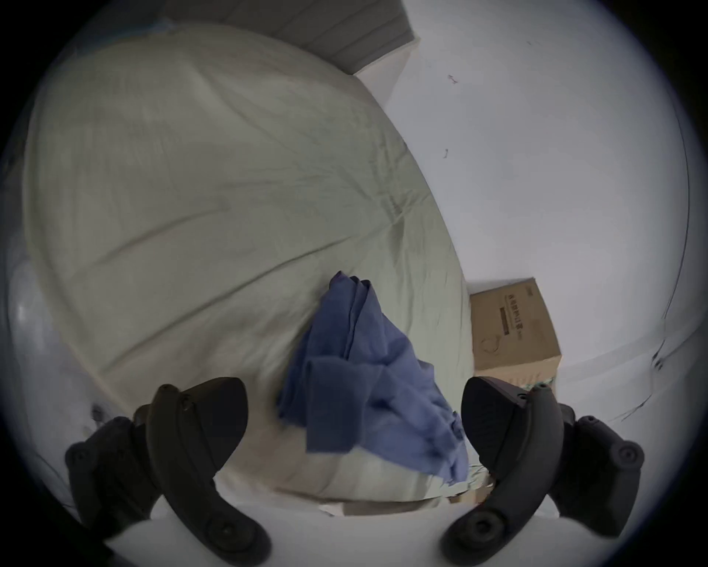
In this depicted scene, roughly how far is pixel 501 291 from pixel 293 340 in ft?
4.833

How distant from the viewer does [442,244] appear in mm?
797

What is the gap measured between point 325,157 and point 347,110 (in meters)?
0.270

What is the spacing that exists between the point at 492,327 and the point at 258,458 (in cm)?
129.6

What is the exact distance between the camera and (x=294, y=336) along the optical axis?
0.495 ft

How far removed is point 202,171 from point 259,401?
165 mm

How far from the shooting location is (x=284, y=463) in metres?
0.107

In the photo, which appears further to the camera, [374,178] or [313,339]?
[374,178]

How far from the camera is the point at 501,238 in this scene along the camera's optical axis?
3.356 feet

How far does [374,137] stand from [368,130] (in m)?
0.029

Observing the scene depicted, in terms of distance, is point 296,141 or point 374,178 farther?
point 374,178

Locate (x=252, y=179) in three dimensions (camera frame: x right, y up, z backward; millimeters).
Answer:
(-86, 88, -148)

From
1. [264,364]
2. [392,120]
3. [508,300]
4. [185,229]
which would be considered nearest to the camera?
[185,229]

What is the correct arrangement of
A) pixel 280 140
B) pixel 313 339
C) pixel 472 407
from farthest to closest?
pixel 280 140 > pixel 313 339 > pixel 472 407

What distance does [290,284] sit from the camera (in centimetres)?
15.9

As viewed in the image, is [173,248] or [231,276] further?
[231,276]

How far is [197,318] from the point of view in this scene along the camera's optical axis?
0.321 feet

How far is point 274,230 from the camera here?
0.520ft

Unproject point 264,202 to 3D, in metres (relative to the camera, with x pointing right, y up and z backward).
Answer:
(-0.074, 0.068, -0.155)

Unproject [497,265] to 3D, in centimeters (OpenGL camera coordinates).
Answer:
(91.3, 12.3, -113.5)

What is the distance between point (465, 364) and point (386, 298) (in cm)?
64.6

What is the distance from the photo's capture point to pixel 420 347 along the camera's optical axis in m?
0.347

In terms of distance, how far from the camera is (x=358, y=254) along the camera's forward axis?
9.92 inches
